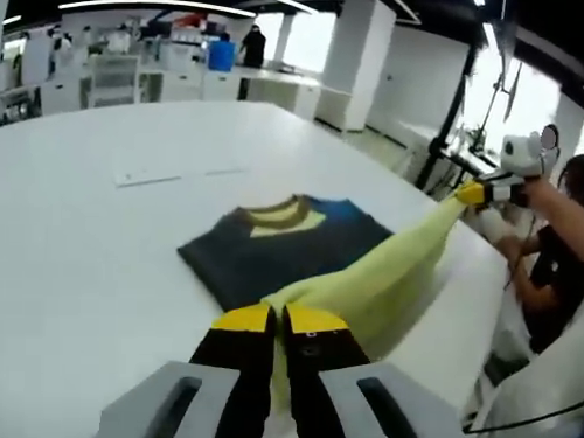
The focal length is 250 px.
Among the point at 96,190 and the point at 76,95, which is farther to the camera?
the point at 76,95

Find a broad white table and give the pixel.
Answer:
(35, 240)

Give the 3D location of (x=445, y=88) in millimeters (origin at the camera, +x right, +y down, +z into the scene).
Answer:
(2790, -2250, 3356)

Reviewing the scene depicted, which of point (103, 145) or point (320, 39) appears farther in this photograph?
point (320, 39)

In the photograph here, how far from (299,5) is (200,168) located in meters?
5.711

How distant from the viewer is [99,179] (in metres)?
0.347

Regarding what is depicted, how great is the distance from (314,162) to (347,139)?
11.128 ft

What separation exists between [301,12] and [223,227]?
20.520ft

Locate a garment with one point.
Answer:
[383, 277]

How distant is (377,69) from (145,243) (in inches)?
179.65

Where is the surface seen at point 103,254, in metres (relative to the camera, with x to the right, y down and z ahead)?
(-0.232, 0.048, 0.242)

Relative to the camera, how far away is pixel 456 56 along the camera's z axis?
298.4 cm

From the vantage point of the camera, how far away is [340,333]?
0.087 m

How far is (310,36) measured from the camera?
4.451 meters

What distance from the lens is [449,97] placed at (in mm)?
3371

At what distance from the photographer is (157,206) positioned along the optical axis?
342 mm

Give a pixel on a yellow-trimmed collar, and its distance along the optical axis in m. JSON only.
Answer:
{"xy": [279, 214], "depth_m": 0.399}

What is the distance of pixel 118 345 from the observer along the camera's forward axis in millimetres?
171

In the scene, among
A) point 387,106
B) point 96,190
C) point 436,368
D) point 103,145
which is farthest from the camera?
point 387,106

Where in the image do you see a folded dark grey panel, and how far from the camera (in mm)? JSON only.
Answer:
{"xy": [268, 254], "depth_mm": 319}

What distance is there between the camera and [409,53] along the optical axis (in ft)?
11.721
